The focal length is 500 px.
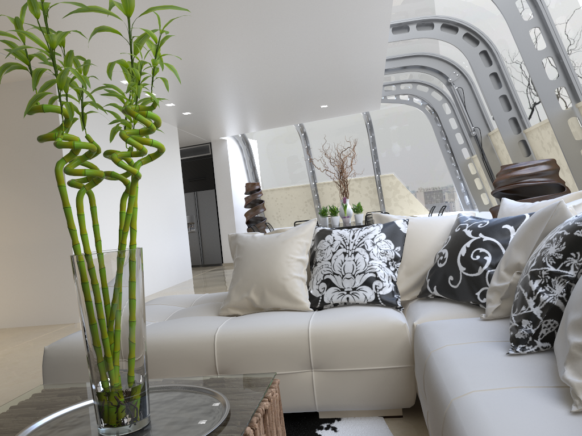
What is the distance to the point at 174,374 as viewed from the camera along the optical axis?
2.43 metres

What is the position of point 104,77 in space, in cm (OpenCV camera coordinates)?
(-227, -171, 613)

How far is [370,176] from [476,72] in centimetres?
547

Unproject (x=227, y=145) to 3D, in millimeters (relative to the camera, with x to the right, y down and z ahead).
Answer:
(-1460, -1669, 11610)

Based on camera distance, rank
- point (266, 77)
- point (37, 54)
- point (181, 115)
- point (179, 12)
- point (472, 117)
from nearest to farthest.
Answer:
1. point (37, 54)
2. point (179, 12)
3. point (266, 77)
4. point (472, 117)
5. point (181, 115)

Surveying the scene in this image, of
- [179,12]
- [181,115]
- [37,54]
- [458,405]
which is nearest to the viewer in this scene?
[458,405]

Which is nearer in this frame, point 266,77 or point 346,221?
point 266,77

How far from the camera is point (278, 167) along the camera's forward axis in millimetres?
12341

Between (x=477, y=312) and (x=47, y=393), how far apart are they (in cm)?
181

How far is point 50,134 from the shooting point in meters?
1.40

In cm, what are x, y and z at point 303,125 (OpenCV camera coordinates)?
(28, -214, 1158)

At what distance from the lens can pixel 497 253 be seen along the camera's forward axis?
2.31 meters

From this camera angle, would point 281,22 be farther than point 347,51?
No

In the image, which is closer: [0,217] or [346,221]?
[0,217]

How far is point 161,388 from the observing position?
5.84ft

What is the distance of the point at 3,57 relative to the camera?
5152 millimetres

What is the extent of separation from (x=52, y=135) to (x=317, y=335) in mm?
1456

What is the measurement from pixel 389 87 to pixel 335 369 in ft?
26.6

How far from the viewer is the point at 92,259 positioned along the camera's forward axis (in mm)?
1386

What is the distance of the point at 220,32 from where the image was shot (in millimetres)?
5054

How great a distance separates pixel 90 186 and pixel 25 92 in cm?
541

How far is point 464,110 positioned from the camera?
7.51 m

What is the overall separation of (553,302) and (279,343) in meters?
1.24
